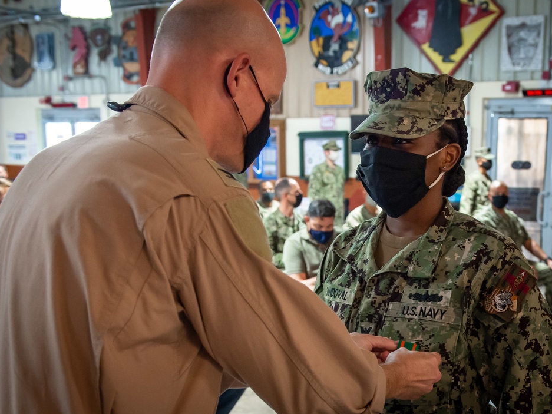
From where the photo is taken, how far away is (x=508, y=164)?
7.61m

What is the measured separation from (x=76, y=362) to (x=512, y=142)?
7580 millimetres

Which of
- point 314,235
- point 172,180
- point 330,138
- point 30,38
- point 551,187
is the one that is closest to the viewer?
point 172,180

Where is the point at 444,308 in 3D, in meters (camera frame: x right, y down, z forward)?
(0.48, 0.29, 1.55)

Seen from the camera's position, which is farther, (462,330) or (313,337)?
(462,330)

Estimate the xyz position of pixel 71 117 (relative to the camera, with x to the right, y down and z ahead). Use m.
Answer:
(-4.23, -1.85, 11.44)

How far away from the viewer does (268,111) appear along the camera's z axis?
4.06 ft

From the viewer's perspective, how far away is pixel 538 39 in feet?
23.6

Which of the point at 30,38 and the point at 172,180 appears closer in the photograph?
the point at 172,180

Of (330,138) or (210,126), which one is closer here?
(210,126)

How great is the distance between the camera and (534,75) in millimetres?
7275

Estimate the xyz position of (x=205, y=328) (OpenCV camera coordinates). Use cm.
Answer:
(-13, 22, 99)

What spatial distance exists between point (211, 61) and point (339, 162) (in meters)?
7.76

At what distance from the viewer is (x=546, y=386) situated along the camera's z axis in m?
1.45

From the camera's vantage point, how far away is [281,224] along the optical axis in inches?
211

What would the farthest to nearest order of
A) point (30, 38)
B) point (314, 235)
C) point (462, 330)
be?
point (30, 38), point (314, 235), point (462, 330)

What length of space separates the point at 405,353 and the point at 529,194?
23.1 feet

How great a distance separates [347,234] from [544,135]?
6.34m

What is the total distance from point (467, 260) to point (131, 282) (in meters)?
1.02

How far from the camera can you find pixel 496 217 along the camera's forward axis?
538 cm

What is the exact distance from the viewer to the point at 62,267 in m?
0.96

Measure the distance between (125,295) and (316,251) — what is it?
3588 millimetres

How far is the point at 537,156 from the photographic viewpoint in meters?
7.39
